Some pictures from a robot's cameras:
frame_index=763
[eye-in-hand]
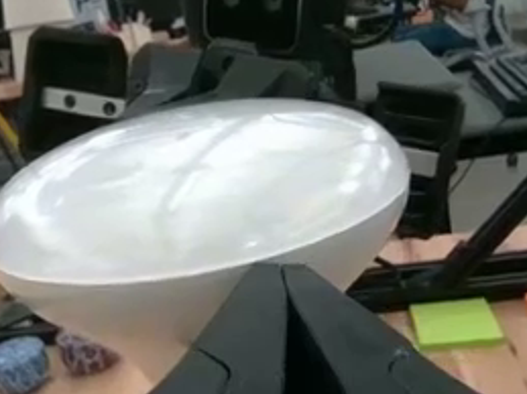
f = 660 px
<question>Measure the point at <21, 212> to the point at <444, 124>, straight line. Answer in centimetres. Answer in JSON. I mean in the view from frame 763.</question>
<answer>{"estimate_cm": 18.7}</answer>
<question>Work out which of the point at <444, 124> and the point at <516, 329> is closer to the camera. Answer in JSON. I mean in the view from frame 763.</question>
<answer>{"estimate": "point at <444, 124>"}</answer>
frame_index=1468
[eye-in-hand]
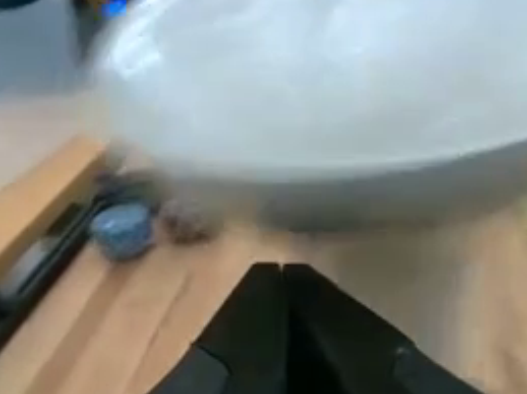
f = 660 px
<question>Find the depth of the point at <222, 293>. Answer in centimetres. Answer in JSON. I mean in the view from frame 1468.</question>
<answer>{"estimate_cm": 57.2}</answer>
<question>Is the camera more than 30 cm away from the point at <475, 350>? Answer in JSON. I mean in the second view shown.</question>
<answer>{"estimate": true}</answer>
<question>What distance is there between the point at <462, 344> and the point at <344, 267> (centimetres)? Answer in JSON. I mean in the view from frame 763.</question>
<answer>{"estimate_cm": 48.8}</answer>
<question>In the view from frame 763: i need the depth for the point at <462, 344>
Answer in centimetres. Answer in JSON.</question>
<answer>{"estimate_cm": 57.5}</answer>
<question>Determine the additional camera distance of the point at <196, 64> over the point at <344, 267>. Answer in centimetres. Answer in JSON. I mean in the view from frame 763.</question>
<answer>{"estimate_cm": 14.7}</answer>
